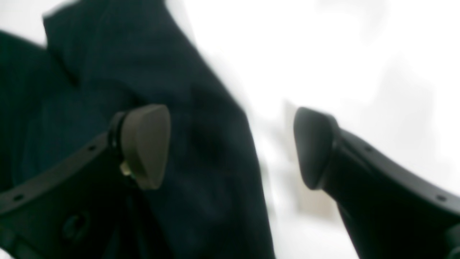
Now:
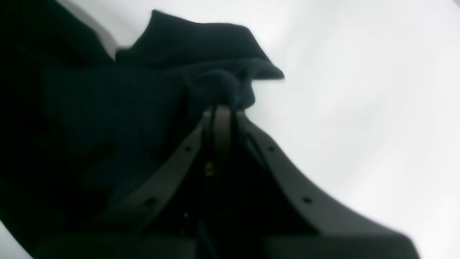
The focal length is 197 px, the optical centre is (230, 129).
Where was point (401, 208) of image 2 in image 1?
out of view
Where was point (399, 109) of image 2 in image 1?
out of view
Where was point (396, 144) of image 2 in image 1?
out of view
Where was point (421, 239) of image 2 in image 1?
out of view
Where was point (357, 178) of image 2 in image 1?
[443, 91]
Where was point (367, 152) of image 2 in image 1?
[449, 42]
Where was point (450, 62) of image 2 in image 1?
out of view
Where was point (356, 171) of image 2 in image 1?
[438, 80]
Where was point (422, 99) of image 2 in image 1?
out of view
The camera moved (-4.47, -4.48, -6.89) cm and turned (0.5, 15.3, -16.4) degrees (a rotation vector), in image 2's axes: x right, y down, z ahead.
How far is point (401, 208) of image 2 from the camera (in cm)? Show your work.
Match in image 1: out of view, so can't triangulate
Depth by eye ≈ 22.2 cm
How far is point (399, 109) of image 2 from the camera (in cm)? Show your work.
Match in image 1: out of view, so can't triangulate
Depth by eye ≈ 23.4 cm
